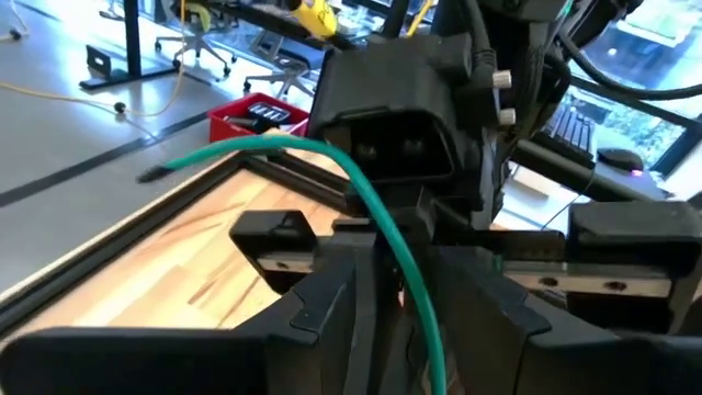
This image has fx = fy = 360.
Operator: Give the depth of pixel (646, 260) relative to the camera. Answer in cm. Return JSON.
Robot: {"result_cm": 12}
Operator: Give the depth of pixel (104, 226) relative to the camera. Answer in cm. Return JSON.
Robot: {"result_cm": 148}
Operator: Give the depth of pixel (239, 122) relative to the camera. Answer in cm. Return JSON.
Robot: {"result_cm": 220}
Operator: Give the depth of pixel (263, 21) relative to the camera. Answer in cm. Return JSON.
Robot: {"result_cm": 180}
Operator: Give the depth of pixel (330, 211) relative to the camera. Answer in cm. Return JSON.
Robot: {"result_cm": 59}
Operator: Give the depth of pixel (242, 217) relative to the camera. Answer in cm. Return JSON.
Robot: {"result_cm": 18}
